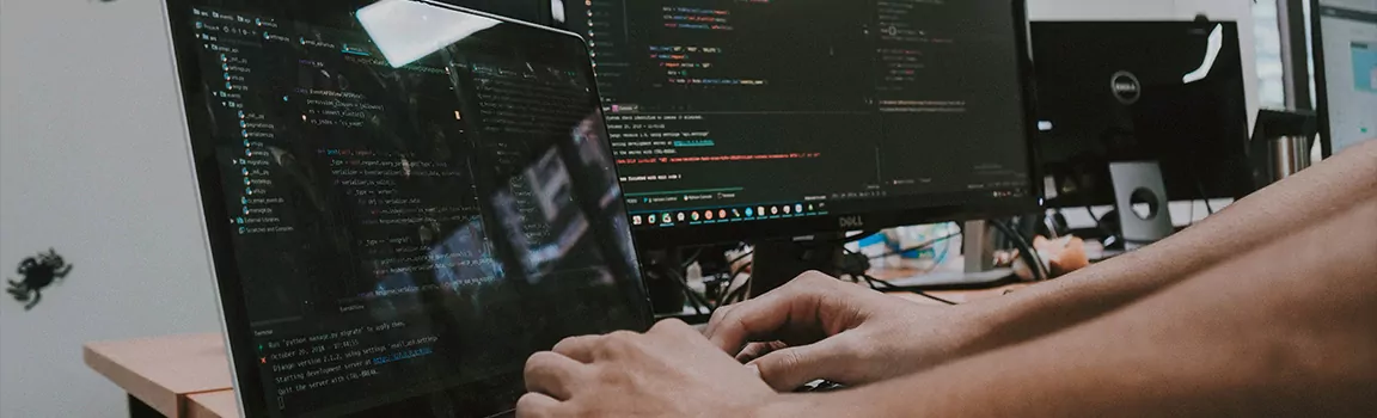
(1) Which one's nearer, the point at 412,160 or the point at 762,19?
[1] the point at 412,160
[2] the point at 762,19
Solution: [1]
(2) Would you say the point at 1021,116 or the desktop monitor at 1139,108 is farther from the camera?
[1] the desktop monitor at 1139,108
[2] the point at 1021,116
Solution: [1]
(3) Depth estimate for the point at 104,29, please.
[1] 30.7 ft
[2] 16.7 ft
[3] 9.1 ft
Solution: [3]
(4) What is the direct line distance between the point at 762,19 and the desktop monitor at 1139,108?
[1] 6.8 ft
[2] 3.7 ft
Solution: [2]
